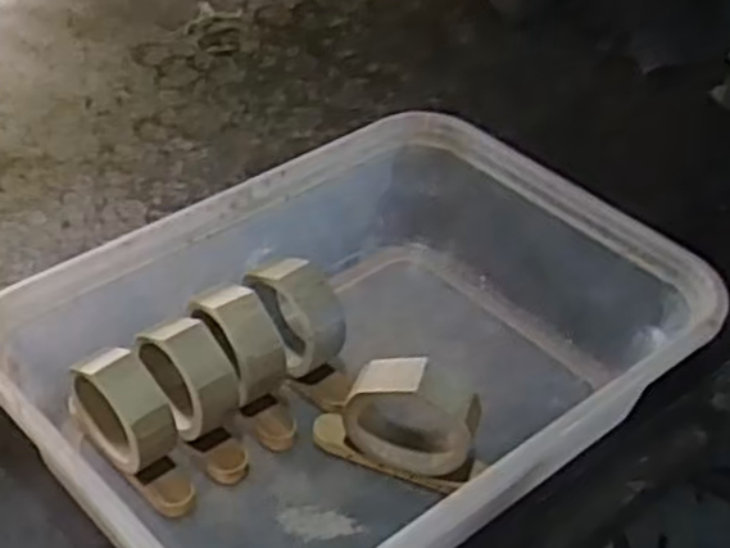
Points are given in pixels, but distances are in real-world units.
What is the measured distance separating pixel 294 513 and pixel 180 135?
38.2 centimetres

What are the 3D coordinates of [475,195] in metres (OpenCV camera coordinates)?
(0.071, -0.049, 0.645)

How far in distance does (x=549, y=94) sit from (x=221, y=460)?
1.706 feet

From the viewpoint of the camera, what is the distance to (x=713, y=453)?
1.33m

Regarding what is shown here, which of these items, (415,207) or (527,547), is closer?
(527,547)

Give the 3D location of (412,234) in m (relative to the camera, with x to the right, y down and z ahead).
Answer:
(0.032, -0.025, 0.679)

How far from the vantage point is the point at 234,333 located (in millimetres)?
502

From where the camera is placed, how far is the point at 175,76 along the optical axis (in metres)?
0.83

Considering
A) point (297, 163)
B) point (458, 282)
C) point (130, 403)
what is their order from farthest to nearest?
point (458, 282)
point (297, 163)
point (130, 403)

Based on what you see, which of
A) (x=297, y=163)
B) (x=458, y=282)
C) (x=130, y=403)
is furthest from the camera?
(x=458, y=282)

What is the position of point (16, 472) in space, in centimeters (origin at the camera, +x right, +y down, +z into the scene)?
(-19.7, 11.1, 49.6)

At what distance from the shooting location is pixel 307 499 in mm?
501

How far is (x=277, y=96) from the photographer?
82.5 cm

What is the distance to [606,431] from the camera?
555mm

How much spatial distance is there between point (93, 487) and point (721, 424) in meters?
0.40

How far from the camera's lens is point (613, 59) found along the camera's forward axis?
0.93 meters

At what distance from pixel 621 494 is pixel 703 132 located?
446 millimetres

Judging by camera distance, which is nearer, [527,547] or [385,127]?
[527,547]

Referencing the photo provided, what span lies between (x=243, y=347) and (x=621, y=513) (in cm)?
23.8

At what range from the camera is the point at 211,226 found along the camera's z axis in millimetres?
552

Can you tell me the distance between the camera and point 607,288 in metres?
0.60

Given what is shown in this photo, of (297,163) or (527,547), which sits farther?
(297,163)

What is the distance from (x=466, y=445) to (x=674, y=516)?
0.83 meters
